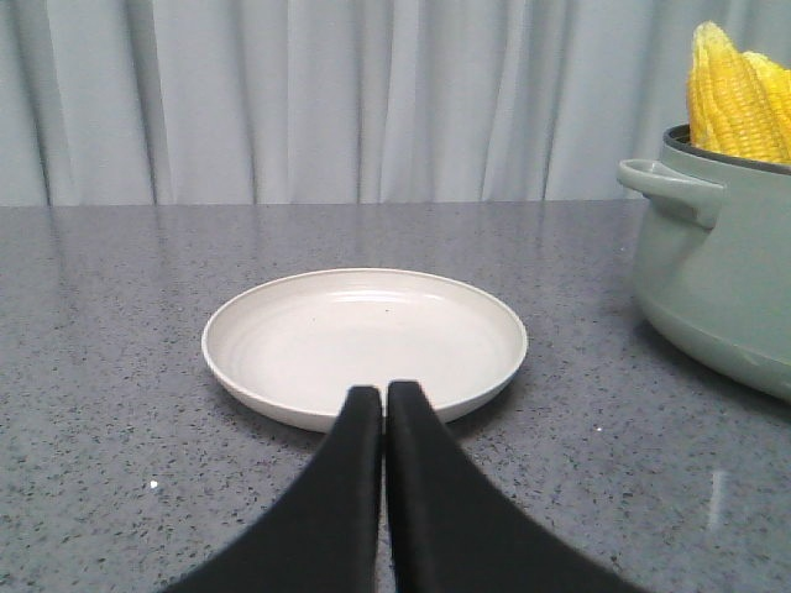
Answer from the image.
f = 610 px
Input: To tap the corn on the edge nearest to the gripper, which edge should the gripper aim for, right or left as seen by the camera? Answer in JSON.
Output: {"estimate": "left"}
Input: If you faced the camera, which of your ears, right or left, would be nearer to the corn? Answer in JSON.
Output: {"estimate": "left"}
